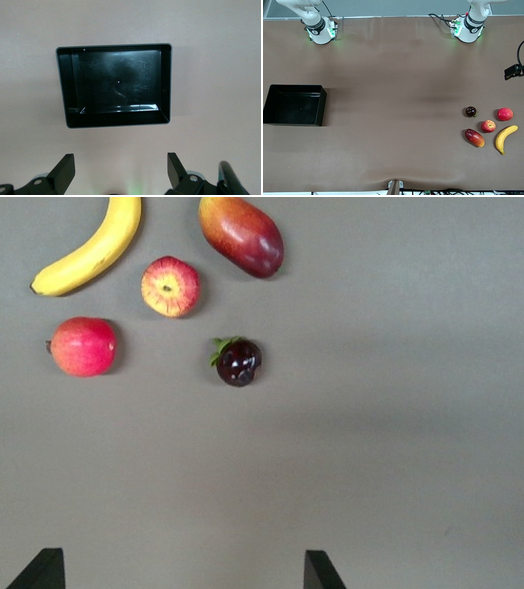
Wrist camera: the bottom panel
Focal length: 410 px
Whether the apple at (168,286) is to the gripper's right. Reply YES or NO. NO.
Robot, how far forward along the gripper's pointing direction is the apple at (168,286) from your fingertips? Approx. 32.5 centimetres.
